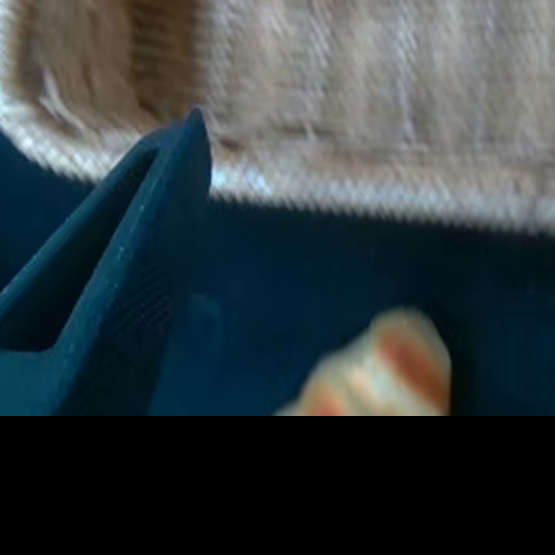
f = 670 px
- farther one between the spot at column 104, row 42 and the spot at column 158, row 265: The spot at column 104, row 42.
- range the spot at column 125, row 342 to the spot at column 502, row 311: 15.7 centimetres.
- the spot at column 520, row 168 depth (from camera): 20.8 centimetres.
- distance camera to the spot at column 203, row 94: 22.8 centimetres.
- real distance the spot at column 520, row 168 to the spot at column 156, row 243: 14.1 centimetres.
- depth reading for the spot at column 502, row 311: 21.9 centimetres.
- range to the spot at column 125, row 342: 9.5 centimetres.
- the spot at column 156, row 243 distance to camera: 10.6 centimetres.
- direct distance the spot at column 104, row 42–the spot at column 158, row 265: 12.1 centimetres.
